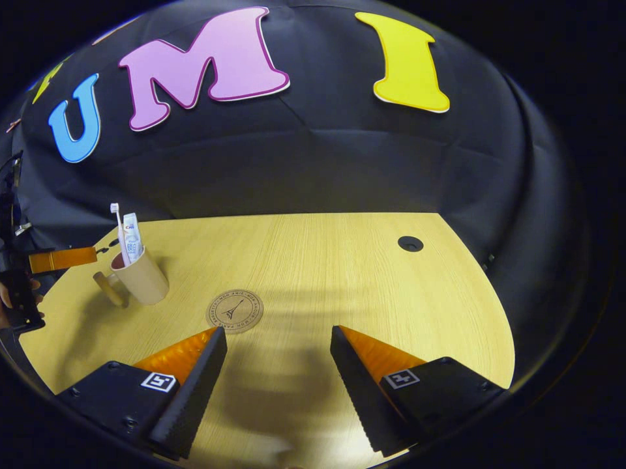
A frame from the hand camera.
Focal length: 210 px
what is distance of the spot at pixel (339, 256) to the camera Roughly 0.396 m
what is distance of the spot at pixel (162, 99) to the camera Roughly 0.262 m
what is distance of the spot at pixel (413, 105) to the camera Roughly 0.312 m
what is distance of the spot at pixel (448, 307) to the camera Roughly 0.260 m
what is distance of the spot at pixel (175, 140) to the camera Roughly 0.349 m
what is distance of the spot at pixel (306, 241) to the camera Roughly 0.451 m
